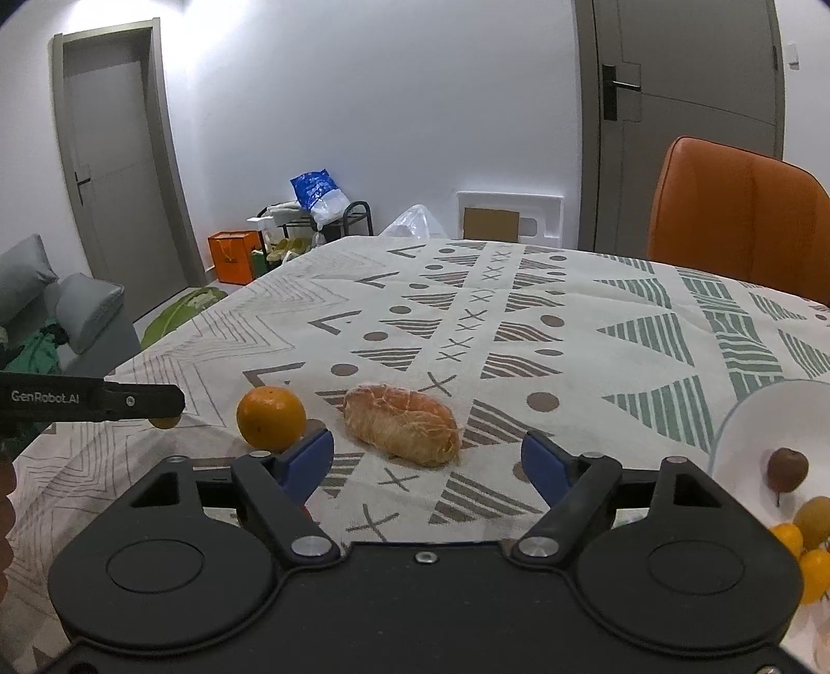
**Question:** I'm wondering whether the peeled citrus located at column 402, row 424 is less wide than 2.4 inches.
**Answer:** Yes.

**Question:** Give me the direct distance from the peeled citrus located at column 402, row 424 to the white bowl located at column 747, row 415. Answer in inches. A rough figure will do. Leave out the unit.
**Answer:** 7

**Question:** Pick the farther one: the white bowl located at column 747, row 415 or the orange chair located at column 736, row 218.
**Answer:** orange chair

